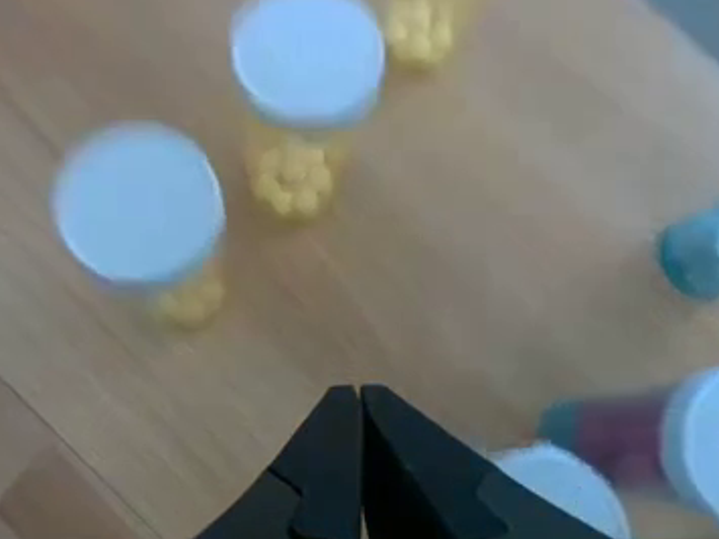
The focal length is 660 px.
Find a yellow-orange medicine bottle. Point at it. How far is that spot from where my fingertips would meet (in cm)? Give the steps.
Where the fingertips would meet: at (367, 410), depth ≈ 10.9 cm
Yellow-orange medicine bottle: at (136, 189), depth ≈ 10.4 cm
Ahead = object depth - fingertip depth = 10.4 - 10.9 = -0.5 cm
Right of the fingertips ≈ -3.7 cm
Down from the fingertips ≈ -3.6 cm
Total distance = √(ahead² + right² + down²) = √((-0.5)² + (-3.7)² + (-3.6)²) = 5.2 cm
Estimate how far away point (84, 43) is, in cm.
17.6
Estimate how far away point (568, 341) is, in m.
0.169
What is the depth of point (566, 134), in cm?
17.9
